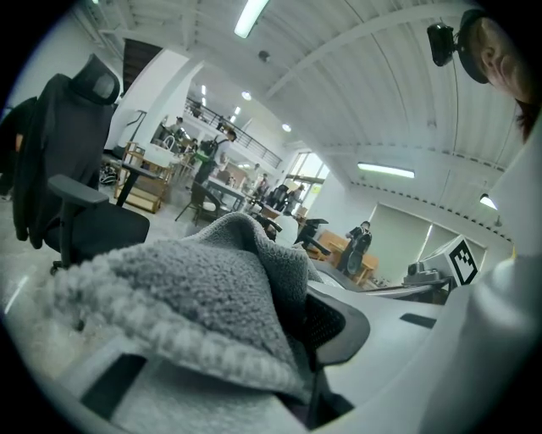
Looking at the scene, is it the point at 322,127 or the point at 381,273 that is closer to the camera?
the point at 322,127

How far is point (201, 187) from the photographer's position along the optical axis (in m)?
1.546

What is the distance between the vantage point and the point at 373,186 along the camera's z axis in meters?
3.511

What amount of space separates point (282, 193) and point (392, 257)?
3.597m

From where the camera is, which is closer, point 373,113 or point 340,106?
point 373,113

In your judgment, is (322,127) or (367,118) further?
(322,127)

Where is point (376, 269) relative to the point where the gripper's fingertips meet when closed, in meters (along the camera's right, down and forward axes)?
(2.883, 1.463, 2.890)

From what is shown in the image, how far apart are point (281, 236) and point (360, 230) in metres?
1.838

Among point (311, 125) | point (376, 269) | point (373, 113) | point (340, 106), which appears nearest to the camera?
point (373, 113)

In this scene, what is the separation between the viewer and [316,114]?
7.038ft

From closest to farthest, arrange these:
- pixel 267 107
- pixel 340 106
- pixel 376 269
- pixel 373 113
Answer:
pixel 373 113 < pixel 340 106 < pixel 267 107 < pixel 376 269

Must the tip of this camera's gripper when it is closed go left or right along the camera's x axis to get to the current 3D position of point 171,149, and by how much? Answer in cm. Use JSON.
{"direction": "left", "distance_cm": 182.7}

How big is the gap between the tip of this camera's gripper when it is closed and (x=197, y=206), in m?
1.886

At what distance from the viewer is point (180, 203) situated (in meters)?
2.082

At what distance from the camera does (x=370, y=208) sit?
3615 mm

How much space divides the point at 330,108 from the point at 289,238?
2486mm

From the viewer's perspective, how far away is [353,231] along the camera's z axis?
268.8 cm

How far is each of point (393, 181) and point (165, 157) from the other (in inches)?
186.63

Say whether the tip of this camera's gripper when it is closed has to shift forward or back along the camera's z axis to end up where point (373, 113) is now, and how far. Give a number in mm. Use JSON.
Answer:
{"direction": "forward", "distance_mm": 1258}

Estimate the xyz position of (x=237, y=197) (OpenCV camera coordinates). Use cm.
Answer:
(-71.8, -36.5, 231.8)

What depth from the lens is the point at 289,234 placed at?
2192 millimetres

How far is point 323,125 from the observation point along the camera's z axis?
2.372 meters

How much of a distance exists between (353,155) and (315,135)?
1074mm

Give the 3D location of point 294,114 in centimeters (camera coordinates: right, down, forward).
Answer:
(40.6, -231.0, 242.0)

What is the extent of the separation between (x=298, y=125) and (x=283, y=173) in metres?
2.904

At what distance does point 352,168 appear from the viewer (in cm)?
335.8

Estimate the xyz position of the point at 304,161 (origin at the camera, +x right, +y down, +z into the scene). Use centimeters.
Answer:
(127.7, -253.6, 545.9)
